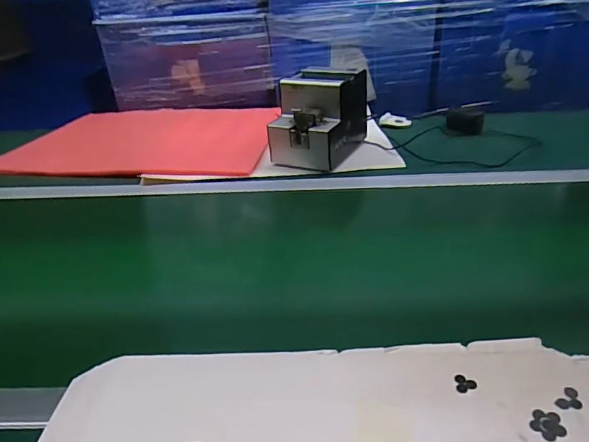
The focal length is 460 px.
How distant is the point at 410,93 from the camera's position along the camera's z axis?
1167 millimetres

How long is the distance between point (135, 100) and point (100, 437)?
0.967m

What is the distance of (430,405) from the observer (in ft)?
1.266

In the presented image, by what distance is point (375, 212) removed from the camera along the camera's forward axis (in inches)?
47.07

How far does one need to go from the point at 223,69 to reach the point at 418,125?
50.7 cm

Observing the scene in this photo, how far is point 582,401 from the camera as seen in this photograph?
0.376 metres

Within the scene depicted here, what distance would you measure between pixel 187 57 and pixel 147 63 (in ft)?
0.321

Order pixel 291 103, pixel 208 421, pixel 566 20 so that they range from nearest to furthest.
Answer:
pixel 208 421
pixel 291 103
pixel 566 20

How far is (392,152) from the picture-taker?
2.924ft

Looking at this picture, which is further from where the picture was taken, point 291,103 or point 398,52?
point 398,52

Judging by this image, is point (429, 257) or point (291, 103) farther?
point (429, 257)

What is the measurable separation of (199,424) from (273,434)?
64mm

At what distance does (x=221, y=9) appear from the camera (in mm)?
1081

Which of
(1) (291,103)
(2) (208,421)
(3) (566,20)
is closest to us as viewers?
(2) (208,421)

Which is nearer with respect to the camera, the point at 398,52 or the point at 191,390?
the point at 191,390

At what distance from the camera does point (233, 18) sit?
3.592 feet

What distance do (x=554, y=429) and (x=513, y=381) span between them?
0.048 metres

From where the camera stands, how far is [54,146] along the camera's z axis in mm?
1104

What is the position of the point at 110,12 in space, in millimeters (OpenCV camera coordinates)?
(-440, -498, 1114)

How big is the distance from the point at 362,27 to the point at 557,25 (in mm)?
465

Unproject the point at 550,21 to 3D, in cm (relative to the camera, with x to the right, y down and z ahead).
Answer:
(61.4, -47.7, 107.3)

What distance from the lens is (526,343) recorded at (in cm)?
42.6

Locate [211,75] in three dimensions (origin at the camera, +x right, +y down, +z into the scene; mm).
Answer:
(-210, -369, 1167)
